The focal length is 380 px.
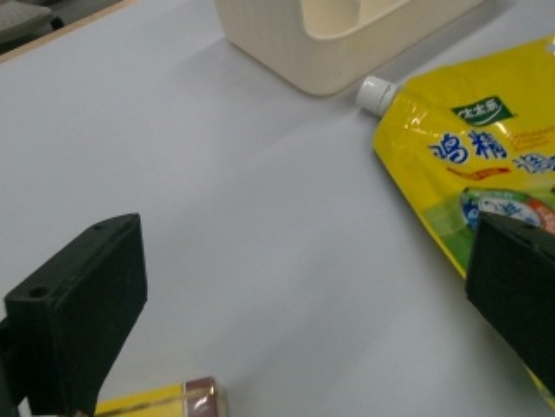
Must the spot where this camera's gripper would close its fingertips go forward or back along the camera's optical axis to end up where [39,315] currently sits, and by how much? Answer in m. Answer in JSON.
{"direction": "back", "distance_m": 0.056}

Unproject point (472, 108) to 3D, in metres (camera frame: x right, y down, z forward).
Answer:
(0.120, -0.061, 0.233)

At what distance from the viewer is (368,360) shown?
15.9 cm

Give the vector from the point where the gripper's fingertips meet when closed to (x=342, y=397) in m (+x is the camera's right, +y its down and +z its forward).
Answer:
(0.019, 0.069, 0.039)

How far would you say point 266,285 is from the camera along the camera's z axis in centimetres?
18.2

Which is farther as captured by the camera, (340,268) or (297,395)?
(340,268)

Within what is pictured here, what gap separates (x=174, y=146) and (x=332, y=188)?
10.7 centimetres

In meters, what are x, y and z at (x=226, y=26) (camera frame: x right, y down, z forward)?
(-0.040, -0.141, 0.290)

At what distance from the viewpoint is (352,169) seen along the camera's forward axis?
0.221 metres

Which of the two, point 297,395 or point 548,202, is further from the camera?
point 548,202

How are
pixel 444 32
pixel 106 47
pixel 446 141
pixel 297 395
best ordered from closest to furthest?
pixel 297 395 < pixel 446 141 < pixel 444 32 < pixel 106 47

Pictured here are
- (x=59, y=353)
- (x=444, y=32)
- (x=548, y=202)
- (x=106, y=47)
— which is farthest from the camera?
(x=106, y=47)

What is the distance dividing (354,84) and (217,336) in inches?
7.60

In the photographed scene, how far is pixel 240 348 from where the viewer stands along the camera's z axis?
0.543 ft

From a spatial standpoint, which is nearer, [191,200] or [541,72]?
[191,200]

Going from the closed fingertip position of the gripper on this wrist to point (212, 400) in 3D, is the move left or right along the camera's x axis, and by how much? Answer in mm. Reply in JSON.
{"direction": "left", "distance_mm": 30}

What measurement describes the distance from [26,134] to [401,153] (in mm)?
257

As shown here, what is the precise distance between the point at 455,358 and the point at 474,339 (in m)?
0.012

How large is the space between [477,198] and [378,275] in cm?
5.7

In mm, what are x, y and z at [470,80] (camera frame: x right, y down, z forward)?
(124, -82, 243)

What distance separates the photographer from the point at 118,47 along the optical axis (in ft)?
1.062

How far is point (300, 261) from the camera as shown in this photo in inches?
7.43

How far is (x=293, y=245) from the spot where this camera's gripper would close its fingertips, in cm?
8.3

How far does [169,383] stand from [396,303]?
10.6 centimetres

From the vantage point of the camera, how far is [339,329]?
0.168m

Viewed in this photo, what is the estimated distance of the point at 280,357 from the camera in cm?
16.2

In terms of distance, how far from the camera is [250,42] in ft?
0.903
